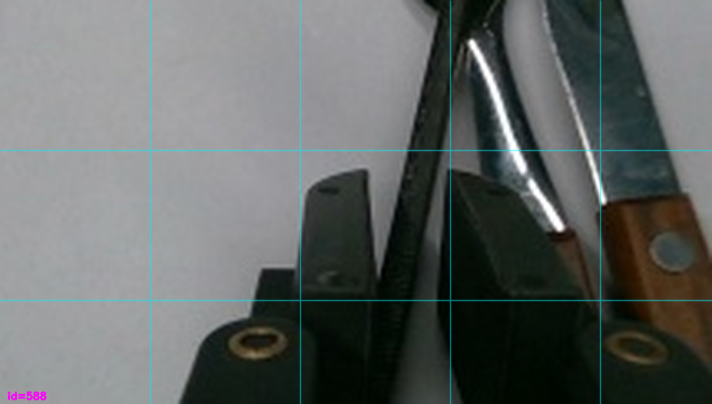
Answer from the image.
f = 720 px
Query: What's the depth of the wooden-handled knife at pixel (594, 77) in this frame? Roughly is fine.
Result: 12cm
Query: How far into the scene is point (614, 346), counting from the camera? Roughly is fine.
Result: 7cm
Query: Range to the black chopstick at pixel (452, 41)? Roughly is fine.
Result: 12cm
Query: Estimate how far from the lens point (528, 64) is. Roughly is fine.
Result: 12cm
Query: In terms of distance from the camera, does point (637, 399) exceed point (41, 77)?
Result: nope
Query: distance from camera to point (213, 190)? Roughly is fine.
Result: 12cm
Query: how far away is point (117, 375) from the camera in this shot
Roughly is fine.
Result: 11cm
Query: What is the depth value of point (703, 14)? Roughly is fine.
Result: 13cm
